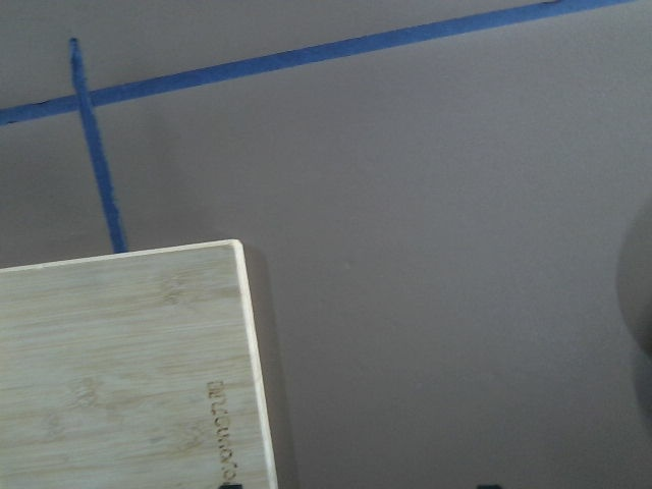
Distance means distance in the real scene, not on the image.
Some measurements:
Distance, the spot at pixel x=536, y=431 to the spot at pixel x=389, y=37? Roughly is fine.
about 29 cm
If I'm looking through this camera, how far away is the spot at pixel x=110, y=399? Roughly is fine.
about 30 cm
Estimate the distance from the camera to the spot at pixel x=39, y=393. Roughly is fine.
about 30 cm
Please determine how far apart the spot at pixel x=110, y=399 and the spot at pixel x=555, y=46 are. Roughly is fine.
about 38 cm
At what distance from the camera does the spot at pixel x=504, y=76 appear? Roughly is fine.
about 32 cm
How far does the spot at pixel x=208, y=336 lie from the point of view of this shot? Roughly is fine.
about 30 cm
Can you estimate how far the spot at pixel x=208, y=336 is from the spot at pixel x=39, y=393? Roughly is fine.
about 11 cm
